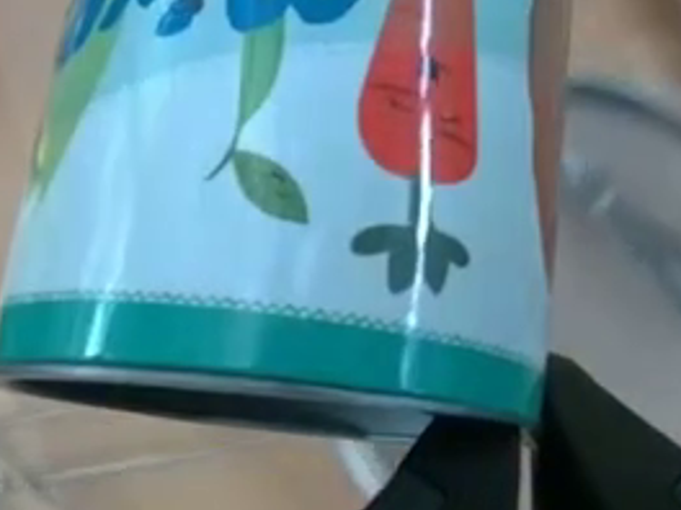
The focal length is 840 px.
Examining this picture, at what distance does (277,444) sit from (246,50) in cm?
26.7

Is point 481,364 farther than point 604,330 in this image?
No

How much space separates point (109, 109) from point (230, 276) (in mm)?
23

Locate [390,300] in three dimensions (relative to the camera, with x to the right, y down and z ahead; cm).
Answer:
(0.5, 0.4, 7.7)

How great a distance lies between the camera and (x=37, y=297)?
8.5cm

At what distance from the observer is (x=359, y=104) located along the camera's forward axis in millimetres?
81

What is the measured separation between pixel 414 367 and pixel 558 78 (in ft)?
0.13

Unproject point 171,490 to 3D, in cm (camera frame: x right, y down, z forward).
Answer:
(-6.6, 9.3, 33.8)

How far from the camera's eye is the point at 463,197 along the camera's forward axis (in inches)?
3.24

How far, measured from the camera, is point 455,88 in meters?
0.08

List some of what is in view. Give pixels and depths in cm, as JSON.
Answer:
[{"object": "teal can", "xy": [303, 94], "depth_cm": 8.1}]

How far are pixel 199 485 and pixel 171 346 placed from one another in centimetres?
27.5

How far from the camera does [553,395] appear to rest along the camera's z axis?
9.2 cm

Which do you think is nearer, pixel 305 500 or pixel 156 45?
pixel 156 45

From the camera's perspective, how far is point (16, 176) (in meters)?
0.35

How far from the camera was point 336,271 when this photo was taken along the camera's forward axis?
0.08 metres

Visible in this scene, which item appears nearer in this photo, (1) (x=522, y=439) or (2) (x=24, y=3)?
(1) (x=522, y=439)

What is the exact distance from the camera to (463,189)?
8.2cm
